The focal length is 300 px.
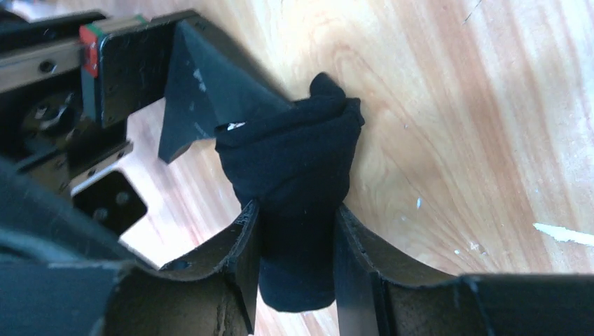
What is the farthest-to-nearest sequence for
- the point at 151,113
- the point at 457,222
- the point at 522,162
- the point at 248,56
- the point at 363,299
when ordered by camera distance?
the point at 151,113 → the point at 248,56 → the point at 457,222 → the point at 522,162 → the point at 363,299

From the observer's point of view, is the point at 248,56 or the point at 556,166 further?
the point at 248,56

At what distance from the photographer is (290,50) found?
0.140 meters

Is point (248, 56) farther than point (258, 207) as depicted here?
Yes

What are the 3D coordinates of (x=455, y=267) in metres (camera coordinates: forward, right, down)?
(0.127, 0.065, 0.041)

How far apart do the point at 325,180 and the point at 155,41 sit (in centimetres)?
10.0

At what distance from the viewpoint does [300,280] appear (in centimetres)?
14.4

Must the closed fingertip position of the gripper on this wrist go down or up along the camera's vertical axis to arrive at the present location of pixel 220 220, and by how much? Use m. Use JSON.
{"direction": "down", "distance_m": 0.020}

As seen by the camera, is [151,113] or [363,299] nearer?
[363,299]

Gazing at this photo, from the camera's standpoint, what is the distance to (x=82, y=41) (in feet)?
0.394

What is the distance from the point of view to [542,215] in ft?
0.332

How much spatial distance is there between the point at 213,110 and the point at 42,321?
0.139 meters

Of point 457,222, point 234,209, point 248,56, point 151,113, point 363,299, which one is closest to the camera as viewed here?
point 363,299

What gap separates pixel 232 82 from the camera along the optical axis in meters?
0.145

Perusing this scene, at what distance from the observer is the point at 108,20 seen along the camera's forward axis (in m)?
0.125

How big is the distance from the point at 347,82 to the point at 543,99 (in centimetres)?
6.8

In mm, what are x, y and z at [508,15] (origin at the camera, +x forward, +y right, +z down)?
(89, 61, -47)

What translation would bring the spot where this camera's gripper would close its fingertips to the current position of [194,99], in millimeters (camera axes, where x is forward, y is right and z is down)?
(12, -56, -56)

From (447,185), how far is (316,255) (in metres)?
0.064

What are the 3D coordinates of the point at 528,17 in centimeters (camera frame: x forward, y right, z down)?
(8.7, 6.5, -4.5)

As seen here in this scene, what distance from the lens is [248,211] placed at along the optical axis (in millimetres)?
122

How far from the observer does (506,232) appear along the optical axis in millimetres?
110

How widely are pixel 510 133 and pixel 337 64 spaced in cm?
6.9

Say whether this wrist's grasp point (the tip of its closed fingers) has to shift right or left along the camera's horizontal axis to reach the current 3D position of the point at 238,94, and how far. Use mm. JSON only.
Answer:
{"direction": "left", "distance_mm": 30}

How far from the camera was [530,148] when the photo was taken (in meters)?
0.097

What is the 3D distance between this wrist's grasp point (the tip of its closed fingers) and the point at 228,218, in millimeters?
93

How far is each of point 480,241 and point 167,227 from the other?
10.69 inches
